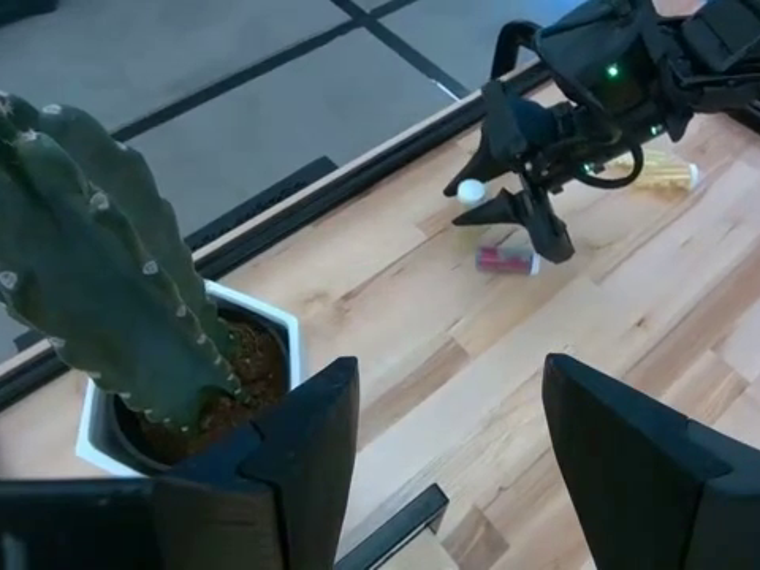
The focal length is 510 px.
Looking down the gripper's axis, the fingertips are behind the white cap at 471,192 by 0.410 m.
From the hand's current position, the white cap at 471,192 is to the right.
